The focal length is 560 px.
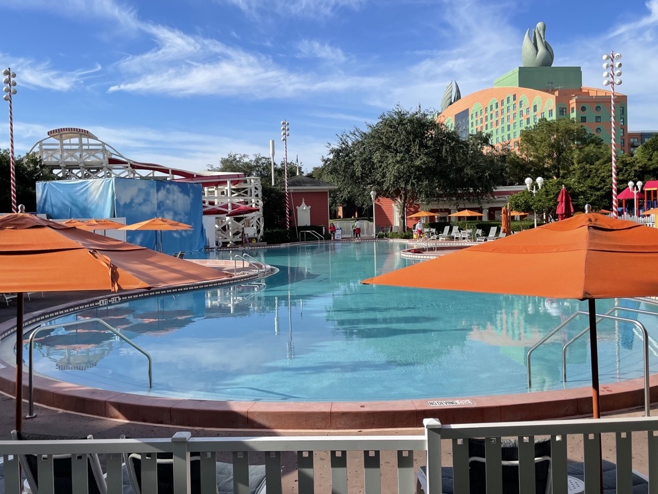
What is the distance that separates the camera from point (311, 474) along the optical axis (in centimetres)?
220

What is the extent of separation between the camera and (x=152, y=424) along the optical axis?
16.0 ft

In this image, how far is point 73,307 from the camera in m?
11.7

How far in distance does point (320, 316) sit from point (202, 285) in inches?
217

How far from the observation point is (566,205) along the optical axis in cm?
1058

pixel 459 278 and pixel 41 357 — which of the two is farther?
pixel 41 357

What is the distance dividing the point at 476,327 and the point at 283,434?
239 inches

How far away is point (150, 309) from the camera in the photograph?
12562 mm

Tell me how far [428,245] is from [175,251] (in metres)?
11.8

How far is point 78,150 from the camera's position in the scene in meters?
27.0

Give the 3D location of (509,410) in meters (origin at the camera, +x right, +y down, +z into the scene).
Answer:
(1.52, 1.38, 4.72)

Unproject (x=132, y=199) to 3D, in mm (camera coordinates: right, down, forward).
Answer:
(-7748, -1890, 22109)

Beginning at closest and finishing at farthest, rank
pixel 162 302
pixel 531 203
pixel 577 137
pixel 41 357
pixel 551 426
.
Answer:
pixel 551 426, pixel 41 357, pixel 162 302, pixel 531 203, pixel 577 137

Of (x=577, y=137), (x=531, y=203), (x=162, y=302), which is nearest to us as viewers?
(x=162, y=302)

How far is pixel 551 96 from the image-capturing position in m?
71.3

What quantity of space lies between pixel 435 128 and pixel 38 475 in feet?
117

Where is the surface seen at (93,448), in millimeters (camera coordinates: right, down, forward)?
(-922, 786, 2193)

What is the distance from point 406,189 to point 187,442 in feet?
114

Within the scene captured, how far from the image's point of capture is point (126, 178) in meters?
21.9

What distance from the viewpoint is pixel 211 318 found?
37.2 feet

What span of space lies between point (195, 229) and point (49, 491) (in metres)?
24.3

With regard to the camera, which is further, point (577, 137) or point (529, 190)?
point (577, 137)

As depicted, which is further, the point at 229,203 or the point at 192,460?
the point at 229,203
